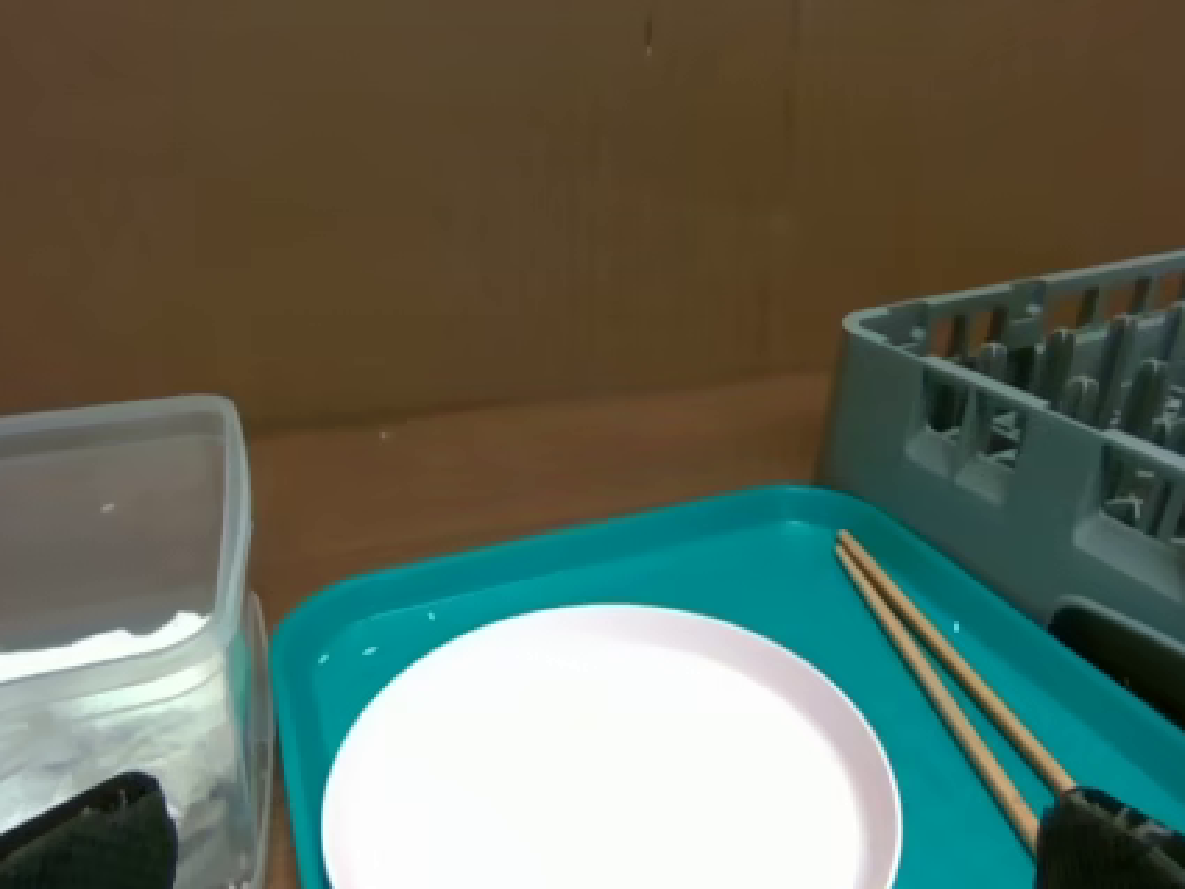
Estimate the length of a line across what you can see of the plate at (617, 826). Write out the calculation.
Physical span ~ 18.4 cm
Edge pixels: (324, 804), (899, 804)
Span in pixels = 899 - 324 = 575 px
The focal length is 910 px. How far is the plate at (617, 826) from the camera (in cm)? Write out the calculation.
Depth = focal length * physical span / span in pixels = 910 * 18.4 / 575 = 29.1 cm
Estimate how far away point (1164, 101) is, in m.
0.668
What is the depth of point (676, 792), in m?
0.313
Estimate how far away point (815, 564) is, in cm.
44.6
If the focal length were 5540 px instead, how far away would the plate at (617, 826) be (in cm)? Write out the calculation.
Depth = focal length * physical span / span in pixels = 5540 * 18.4 / 575 = 177.3 cm
